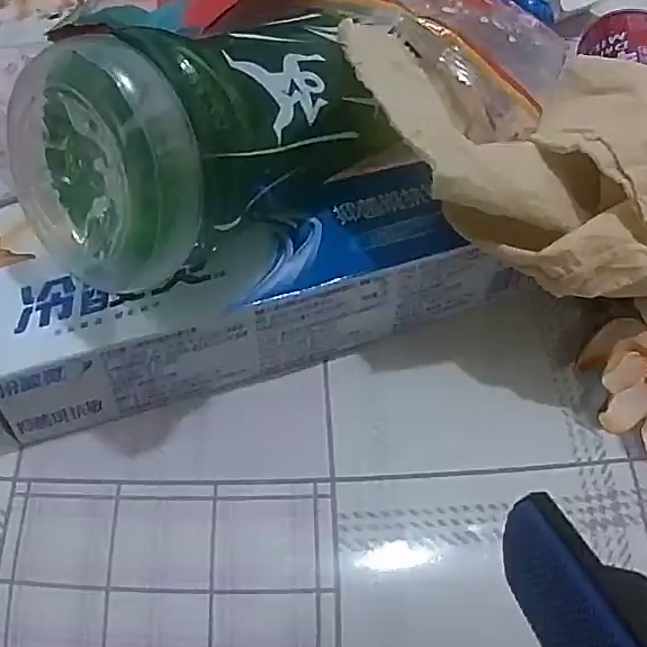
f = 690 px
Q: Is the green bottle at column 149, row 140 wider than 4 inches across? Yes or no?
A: no
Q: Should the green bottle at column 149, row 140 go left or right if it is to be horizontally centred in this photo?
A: right
